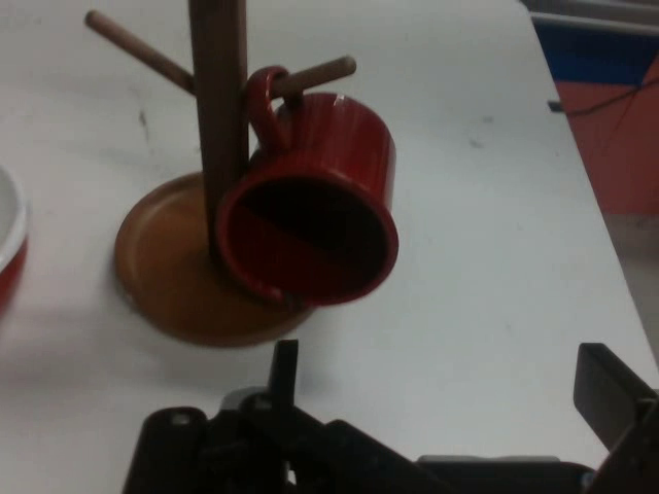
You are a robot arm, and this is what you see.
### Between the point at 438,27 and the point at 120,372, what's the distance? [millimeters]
506 millimeters

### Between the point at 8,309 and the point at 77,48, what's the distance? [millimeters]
307 millimeters

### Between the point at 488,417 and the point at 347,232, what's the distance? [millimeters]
144 millimeters

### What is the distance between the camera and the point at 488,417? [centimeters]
38.2 centimeters

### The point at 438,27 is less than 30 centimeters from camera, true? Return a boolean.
false

